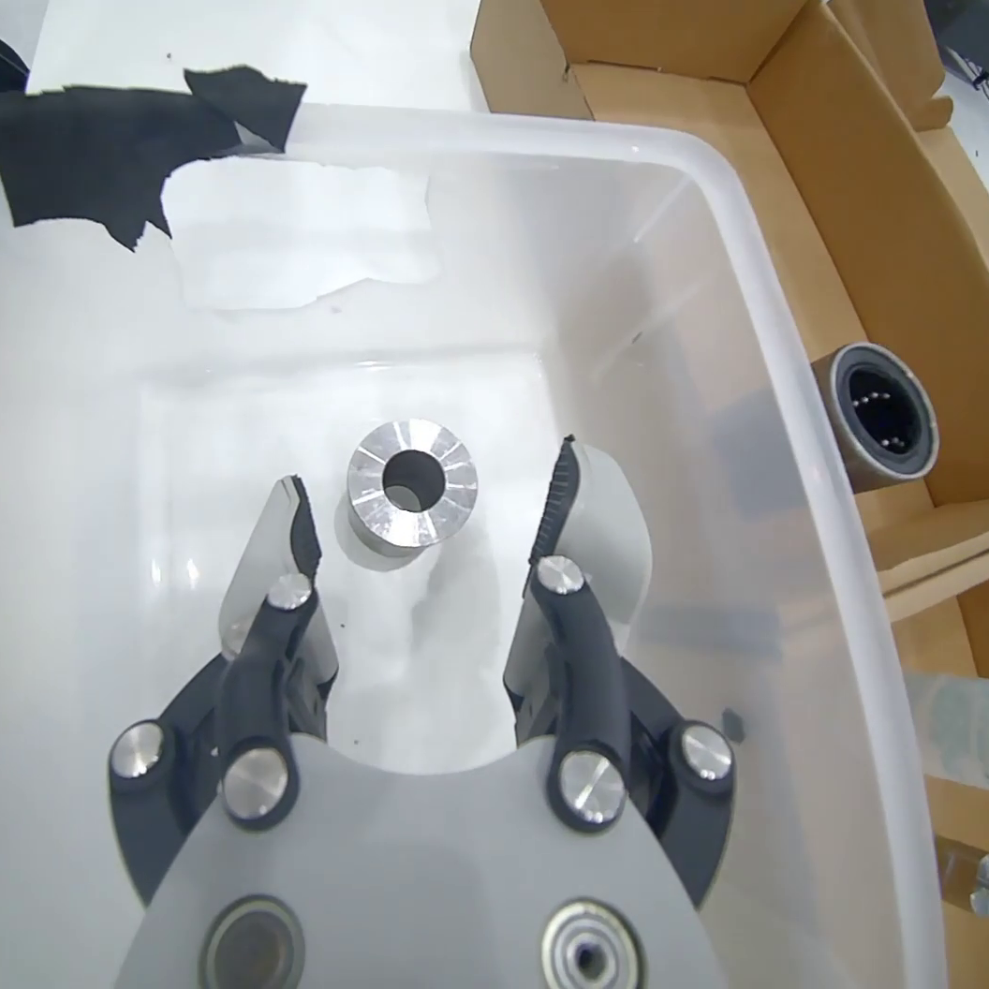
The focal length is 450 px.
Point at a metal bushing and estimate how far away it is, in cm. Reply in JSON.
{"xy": [410, 475], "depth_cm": 13.7}
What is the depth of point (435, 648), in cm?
16.7
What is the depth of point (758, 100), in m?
0.279
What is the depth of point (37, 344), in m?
0.122
